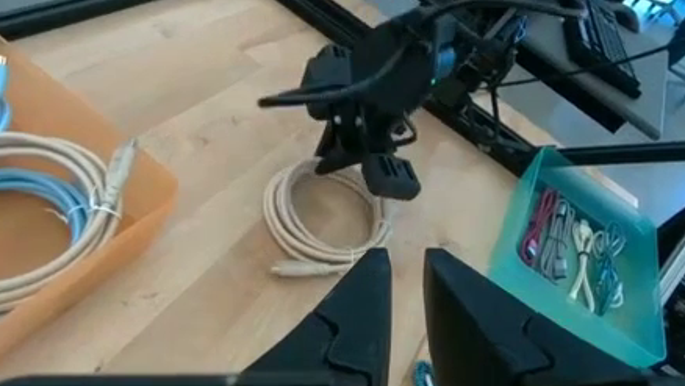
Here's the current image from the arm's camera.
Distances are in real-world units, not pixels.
the point at column 125, row 36 to the point at column 118, row 149 dist - 10 inches
the point at column 57, row 339 to the point at column 362, row 318 dist - 13 inches
the point at column 200, row 46 to the point at column 229, row 332 dist - 14 inches
farthest of the point at column 362, row 318 and the point at column 125, row 36 - the point at column 125, row 36
farther item, the point at column 57, row 339 vs the point at column 229, row 332 - the point at column 229, row 332
distance camera to the point at column 638, row 344 - 20 inches
the point at column 118, row 149 depth - 15 inches
camera depth of the point at column 200, row 46 - 24 inches
